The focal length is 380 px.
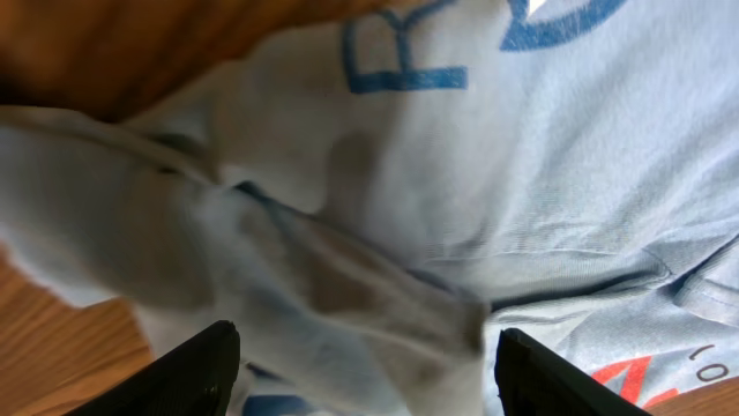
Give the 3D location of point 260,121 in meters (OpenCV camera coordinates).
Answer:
(-0.031, -0.024, 0.105)

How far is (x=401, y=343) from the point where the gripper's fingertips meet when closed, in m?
0.012

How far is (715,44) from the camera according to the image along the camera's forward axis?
10.8 centimetres

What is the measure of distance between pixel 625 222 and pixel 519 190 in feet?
0.138

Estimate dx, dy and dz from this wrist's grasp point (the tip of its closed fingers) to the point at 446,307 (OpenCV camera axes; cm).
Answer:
(2.1, -0.7, 0.5)

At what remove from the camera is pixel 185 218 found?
0.343ft

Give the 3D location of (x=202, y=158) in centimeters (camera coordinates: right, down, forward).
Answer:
(-4.8, -1.4, 10.6)

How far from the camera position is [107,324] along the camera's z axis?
0.158 metres

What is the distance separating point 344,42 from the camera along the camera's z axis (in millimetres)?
97

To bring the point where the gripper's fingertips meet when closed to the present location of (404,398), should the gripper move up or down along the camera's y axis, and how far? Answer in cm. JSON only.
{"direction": "down", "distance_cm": 2.5}

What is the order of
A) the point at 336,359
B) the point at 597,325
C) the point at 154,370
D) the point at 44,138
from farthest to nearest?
the point at 597,325
the point at 336,359
the point at 44,138
the point at 154,370

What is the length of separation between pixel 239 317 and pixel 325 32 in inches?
3.31

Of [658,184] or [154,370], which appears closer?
[154,370]

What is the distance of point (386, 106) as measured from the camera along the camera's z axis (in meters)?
0.105

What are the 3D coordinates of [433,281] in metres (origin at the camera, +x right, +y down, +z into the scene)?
(0.025, 0.028, 0.148)

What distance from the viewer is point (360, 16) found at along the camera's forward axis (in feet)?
0.338

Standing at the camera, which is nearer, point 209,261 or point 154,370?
point 154,370

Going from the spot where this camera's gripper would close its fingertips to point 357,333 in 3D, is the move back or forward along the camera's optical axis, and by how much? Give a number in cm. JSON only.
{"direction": "forward", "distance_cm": 2.3}

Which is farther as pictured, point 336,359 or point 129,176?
point 336,359

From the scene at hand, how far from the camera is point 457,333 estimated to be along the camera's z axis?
9.7cm

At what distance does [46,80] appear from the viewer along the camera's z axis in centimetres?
11.0

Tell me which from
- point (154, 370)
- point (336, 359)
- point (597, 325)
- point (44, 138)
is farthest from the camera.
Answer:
point (597, 325)

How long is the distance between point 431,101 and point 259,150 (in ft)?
0.165

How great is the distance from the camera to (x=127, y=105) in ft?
0.376

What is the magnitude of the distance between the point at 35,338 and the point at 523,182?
0.689 feet

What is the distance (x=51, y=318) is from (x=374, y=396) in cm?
13.8

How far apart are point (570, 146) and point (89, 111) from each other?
0.504ft
